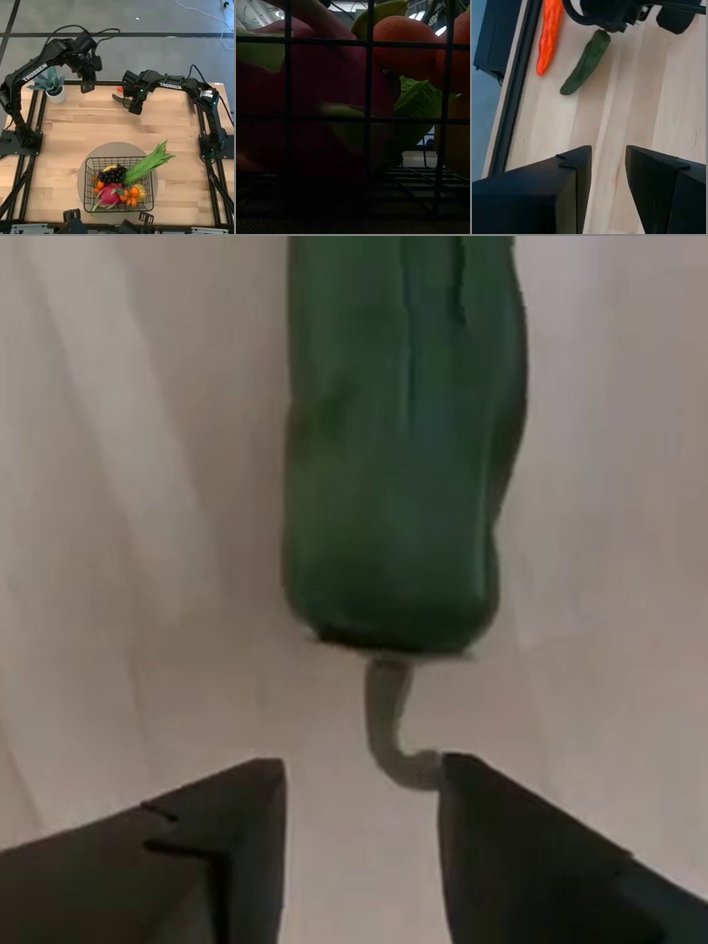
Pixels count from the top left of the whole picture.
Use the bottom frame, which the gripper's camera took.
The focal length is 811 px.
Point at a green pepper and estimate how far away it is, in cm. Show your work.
Position in the image: (400, 430)
Endpoints: (285, 504), (501, 509)
Size in pixels = √((501 - 285)² + (509 - 504)²) = 216 px
Physical size ≈ 2.8 cm
Depth = focal length · physical size / size in pixels = 811 · 2.8 / 216 = 10.5 cm
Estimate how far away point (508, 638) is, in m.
0.138
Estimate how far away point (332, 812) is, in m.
0.144
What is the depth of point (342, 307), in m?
0.103
